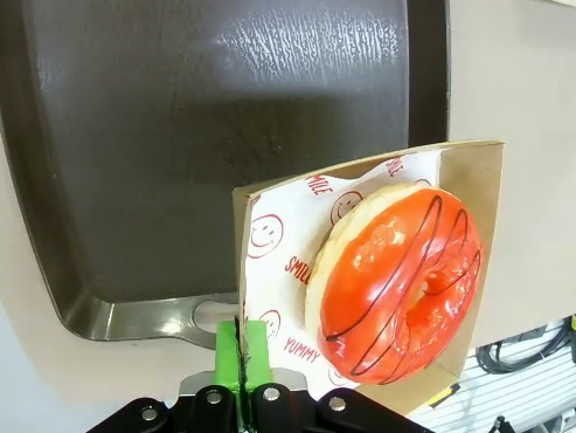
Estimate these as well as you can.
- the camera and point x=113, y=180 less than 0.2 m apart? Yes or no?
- No.
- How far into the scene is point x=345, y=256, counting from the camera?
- Looks like 15.3 cm.
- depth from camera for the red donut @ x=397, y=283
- Close to 15.7 cm.
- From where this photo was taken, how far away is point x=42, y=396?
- Depth: 34.2 cm.
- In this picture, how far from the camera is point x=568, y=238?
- Roughly 36.7 cm.
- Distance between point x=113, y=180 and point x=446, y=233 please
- Straight line: 21.1 cm.
